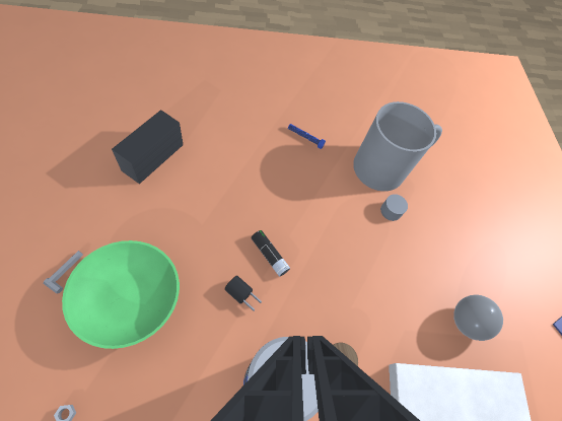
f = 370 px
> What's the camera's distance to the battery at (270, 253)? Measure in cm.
48.4cm
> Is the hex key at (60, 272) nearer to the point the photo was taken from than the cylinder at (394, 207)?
yep
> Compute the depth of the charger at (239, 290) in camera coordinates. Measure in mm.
455mm
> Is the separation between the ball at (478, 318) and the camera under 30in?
yep
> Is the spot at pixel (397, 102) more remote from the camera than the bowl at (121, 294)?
yep
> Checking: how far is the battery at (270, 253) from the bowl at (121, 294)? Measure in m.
0.186m
